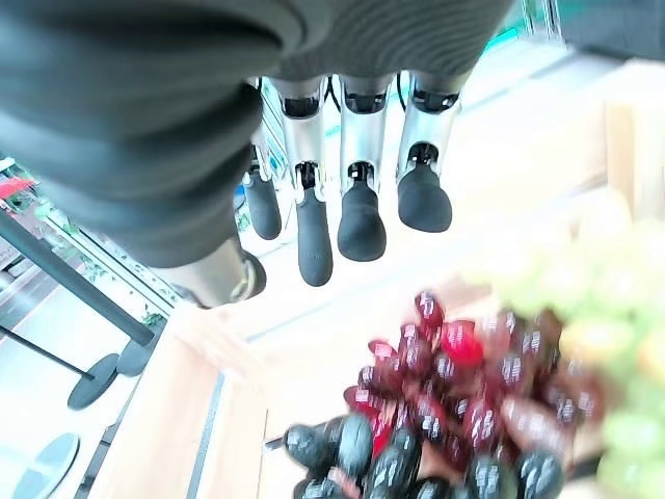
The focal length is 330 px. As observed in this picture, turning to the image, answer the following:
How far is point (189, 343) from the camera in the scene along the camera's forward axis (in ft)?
0.899

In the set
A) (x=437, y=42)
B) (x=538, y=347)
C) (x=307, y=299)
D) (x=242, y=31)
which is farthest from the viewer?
(x=307, y=299)

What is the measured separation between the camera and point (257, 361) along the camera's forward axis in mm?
316

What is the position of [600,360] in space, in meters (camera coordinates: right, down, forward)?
(0.150, 0.050, 0.174)

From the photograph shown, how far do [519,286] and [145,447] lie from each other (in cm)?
25.7

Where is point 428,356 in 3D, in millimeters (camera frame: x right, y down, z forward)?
(77, 63, 227)

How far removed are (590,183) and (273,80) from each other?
10.88 inches

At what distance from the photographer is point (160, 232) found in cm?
6.3

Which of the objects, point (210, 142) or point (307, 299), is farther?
point (307, 299)

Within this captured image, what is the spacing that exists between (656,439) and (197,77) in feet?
0.768

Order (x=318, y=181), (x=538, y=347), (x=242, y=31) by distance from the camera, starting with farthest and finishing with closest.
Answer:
(x=538, y=347) → (x=318, y=181) → (x=242, y=31)

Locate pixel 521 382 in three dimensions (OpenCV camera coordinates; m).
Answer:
(0.114, 0.065, 0.184)

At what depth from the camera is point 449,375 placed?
0.212 meters

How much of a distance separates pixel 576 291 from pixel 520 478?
11.1 centimetres

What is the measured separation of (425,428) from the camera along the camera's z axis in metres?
0.193

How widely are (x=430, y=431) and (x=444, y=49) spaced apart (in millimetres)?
191

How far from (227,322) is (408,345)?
0.154m

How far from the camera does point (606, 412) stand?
0.171m

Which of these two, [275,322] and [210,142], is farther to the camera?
[275,322]

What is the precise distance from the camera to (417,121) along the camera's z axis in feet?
0.372

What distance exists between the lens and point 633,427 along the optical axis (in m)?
0.159

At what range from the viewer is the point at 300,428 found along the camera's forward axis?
0.184 meters
